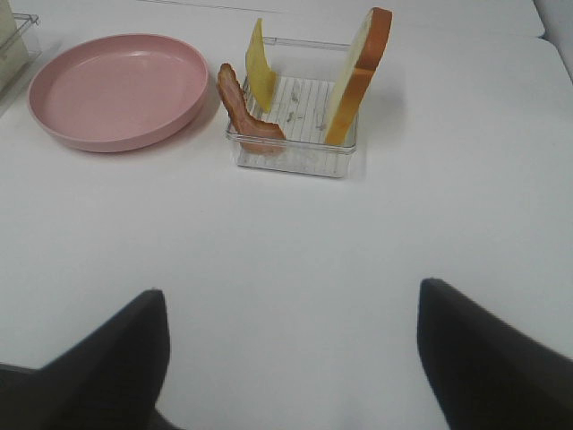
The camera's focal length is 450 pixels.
Query: Could you check if point (185, 382) is closer to the camera than 70 centimeters? True or false?
Result: true
Query: Could you check if point (188, 138) is closer to the camera than 20 centimeters? True or false?
Result: false
Query: Could you check if point (564, 325) is closer to the camera than 60 centimeters? True or false?
Result: true
Query: Could you check if point (470, 72) is closer to the camera than 100 centimeters? True or false?
Result: true
Query: Could you check if point (404, 279) is closer to the camera than 60 centimeters? True or false?
Result: true
Query: Could you check if point (243, 240) is closer to the camera than 88 centimeters? True or false?
Result: true
Query: Need depth of point (4, 183) from the camera. Give it in cm. Answer in a sentence.
Result: Point (4, 183) has a depth from the camera of 46.6 centimeters.
